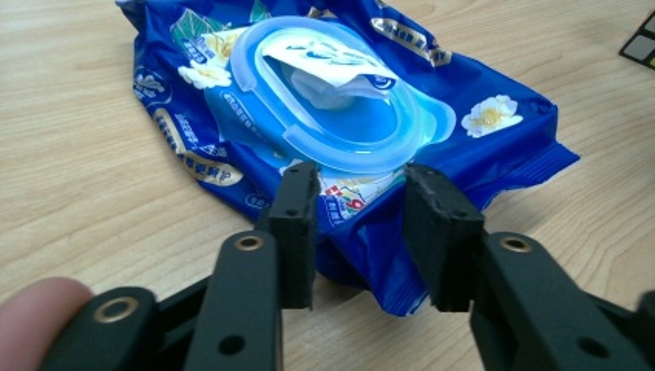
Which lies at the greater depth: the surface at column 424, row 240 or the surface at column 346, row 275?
surface at column 346, row 275
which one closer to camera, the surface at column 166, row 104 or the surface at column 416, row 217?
surface at column 416, row 217
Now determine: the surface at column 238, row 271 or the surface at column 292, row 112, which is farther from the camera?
surface at column 292, row 112
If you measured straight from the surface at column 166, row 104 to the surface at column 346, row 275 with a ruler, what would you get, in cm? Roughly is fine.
12
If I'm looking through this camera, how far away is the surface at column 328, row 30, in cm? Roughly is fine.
18
